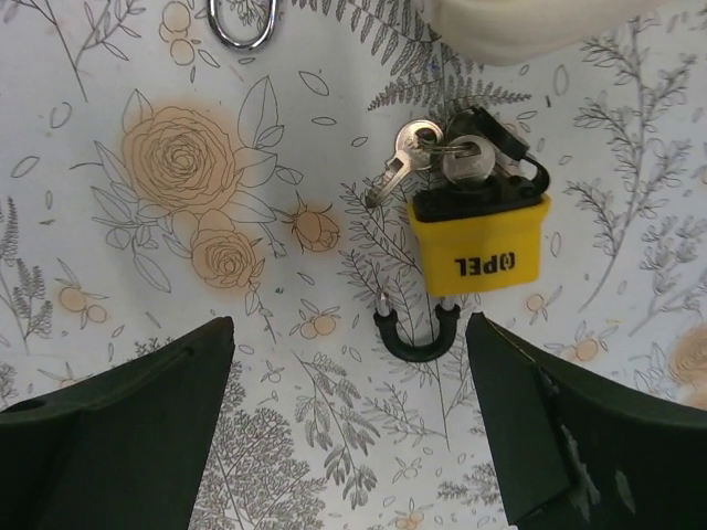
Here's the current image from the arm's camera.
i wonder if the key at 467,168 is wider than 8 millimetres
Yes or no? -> Yes.
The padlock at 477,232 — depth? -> Estimated at 153 millimetres.
